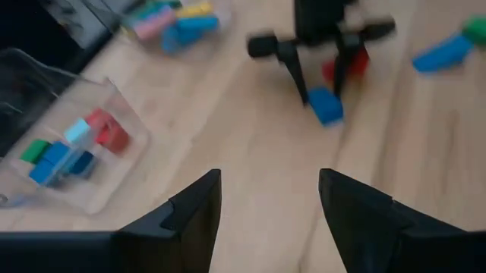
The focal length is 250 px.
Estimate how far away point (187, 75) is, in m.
0.43
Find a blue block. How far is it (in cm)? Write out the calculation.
Location: (444, 56)
Endpoints: (438, 45), (449, 67)
Apparent size = √((449 − 438)² + (67 − 45)²) = 25 px
True size ≈ 3.6 cm
Depth = focal length × true size ÷ apparent size = 250 × 3.6 ÷ 25 = 36.0 cm
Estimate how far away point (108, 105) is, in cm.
42.2
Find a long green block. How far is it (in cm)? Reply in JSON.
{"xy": [33, 154], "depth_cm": 37.0}
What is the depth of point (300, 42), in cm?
33.3
